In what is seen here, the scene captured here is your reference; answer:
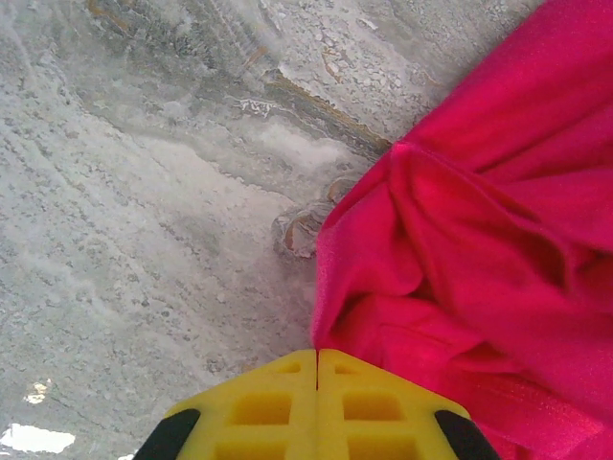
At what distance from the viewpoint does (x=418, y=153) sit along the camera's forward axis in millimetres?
154

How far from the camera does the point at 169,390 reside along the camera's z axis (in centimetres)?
13.9

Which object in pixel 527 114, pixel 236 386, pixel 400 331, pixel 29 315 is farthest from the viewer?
pixel 527 114

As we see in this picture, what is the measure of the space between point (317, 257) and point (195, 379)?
0.067m

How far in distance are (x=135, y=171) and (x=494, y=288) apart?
0.500 feet

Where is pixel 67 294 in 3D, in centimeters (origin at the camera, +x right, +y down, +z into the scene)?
(-8.5, 2.2, 12.9)

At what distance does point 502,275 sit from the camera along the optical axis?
0.161 metres

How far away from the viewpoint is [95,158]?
134mm

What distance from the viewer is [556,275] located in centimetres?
16.6

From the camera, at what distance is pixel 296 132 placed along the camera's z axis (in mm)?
158

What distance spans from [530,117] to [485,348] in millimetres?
110

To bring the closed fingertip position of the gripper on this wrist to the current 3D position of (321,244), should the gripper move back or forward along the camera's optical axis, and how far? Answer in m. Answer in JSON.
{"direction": "forward", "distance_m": 0.053}

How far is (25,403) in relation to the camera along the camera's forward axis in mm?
124

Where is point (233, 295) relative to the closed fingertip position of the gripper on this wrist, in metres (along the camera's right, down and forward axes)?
(-0.032, -0.010, 0.054)

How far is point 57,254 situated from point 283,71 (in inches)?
4.34

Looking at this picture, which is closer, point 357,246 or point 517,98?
point 357,246

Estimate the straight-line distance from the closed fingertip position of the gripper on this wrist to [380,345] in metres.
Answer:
0.066

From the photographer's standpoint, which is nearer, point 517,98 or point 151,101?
point 151,101

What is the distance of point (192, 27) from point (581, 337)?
0.210m

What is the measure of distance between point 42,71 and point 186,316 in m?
0.100

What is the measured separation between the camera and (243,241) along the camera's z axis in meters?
0.149

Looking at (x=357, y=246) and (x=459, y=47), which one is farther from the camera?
(x=459, y=47)

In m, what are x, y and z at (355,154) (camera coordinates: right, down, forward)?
(0.020, -0.033, 0.166)

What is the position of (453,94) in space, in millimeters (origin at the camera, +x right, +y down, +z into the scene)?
(64, -62, 169)

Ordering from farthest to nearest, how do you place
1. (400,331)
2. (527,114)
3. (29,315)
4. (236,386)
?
(527,114) → (400,331) → (29,315) → (236,386)

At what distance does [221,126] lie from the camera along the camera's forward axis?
14.8cm

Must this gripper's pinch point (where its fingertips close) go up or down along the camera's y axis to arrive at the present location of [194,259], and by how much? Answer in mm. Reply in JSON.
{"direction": "up", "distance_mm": 24}
